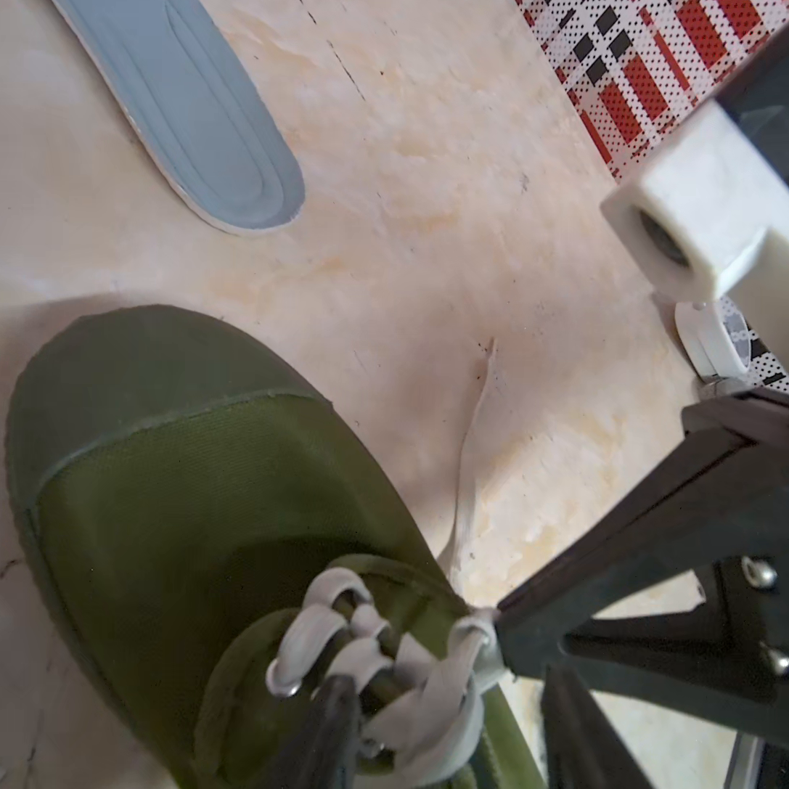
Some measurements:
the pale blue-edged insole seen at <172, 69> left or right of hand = left
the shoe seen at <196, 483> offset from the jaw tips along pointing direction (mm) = 51
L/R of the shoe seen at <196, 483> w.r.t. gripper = left
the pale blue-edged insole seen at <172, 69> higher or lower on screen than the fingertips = higher
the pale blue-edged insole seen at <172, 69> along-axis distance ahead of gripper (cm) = 20
